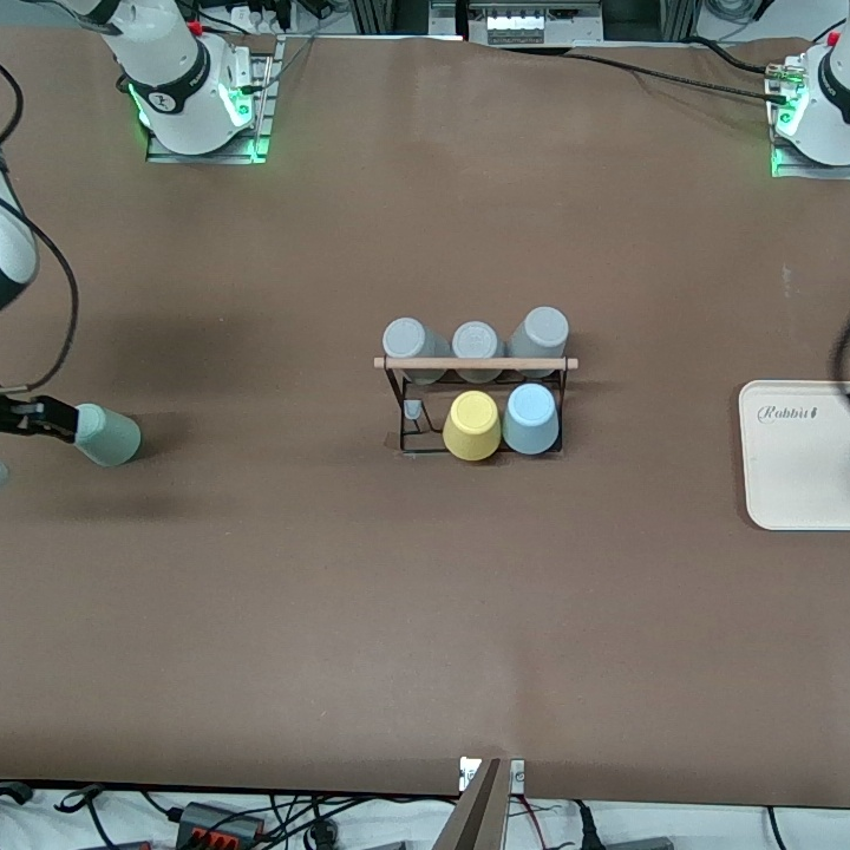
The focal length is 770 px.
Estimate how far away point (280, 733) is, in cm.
98.4
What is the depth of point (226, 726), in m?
0.99
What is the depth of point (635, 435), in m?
1.11
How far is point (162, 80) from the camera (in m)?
1.13
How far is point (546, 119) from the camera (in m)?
1.29
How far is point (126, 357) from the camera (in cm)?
115.4
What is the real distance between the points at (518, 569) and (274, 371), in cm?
46.6
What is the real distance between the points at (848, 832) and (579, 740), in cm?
34.6
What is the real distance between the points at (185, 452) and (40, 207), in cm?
50.6
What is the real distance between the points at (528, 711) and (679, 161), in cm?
88.7
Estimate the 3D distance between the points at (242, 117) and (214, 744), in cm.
96.5
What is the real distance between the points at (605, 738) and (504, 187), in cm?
83.1
